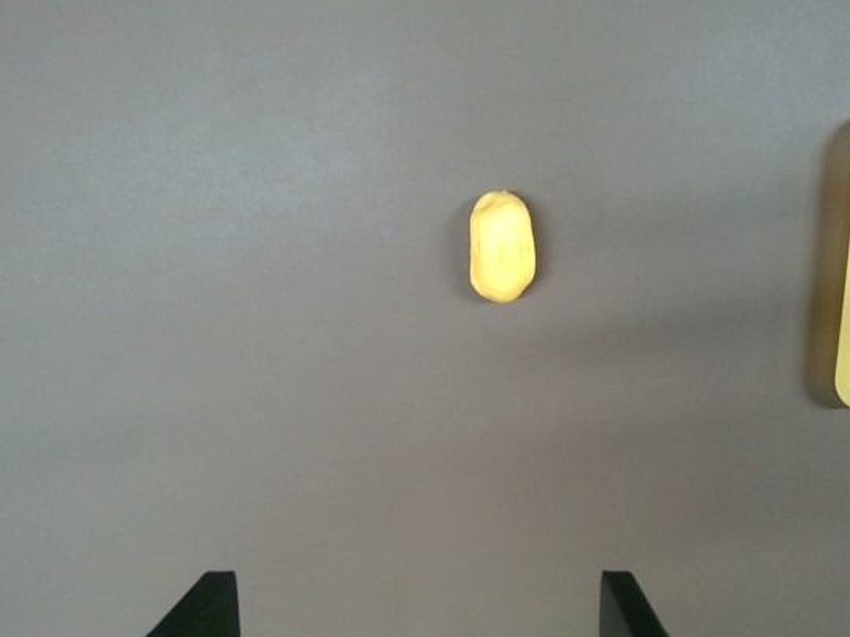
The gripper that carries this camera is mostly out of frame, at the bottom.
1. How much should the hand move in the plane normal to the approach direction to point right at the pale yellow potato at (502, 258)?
right: 4.6 cm; up: 13.2 cm
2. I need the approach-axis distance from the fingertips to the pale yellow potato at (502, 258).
35.7 cm
